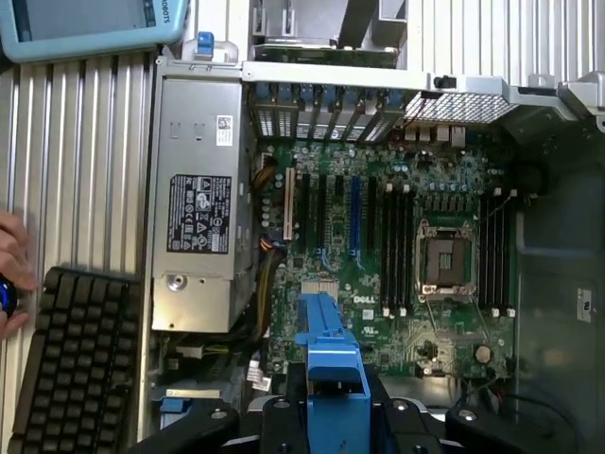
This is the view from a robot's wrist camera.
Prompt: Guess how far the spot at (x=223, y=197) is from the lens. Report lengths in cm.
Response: 31 centimeters

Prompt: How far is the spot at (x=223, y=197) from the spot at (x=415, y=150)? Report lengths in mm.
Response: 270 millimeters

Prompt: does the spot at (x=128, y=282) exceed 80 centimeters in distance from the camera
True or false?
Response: false

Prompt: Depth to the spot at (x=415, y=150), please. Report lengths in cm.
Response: 47 centimeters

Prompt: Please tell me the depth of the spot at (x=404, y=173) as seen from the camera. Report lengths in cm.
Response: 46 centimeters

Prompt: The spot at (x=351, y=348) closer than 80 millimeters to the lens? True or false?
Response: false

